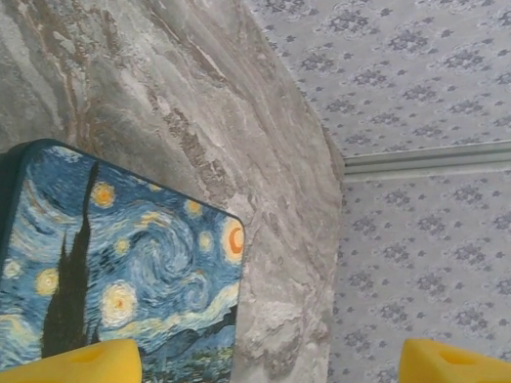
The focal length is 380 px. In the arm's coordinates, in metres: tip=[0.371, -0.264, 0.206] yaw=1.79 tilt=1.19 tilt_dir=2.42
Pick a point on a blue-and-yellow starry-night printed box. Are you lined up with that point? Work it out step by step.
Blue-and-yellow starry-night printed box: at (73, 254)
Spot straight below the gripper: (3, 325)
Gap right in the image ~ 0.028 m
Gap up in the image ~ 0.028 m
Image right, in the arm's axes = (cos(yaw), sin(yaw)) = (cos(1.79), sin(1.79)) = (-0.217, 0.976)
Image up, in the arm's axes = (-sin(yaw), cos(yaw)) = (-0.976, -0.217)
Move = gap right * image right + gap up * image up = 0.028 * (-0.217, 0.976) + 0.028 * (-0.976, -0.217) = (-0.033, 0.021) m
New position = tip + move = (0.371, -0.264) + (-0.033, 0.021) = (0.338, -0.243) m
Length of the move = sqrt((-0.033)**2 + 0.021**2) = 0.039 m
Lined up (within 0.02 m)? 0.039 >= 0.02, so no
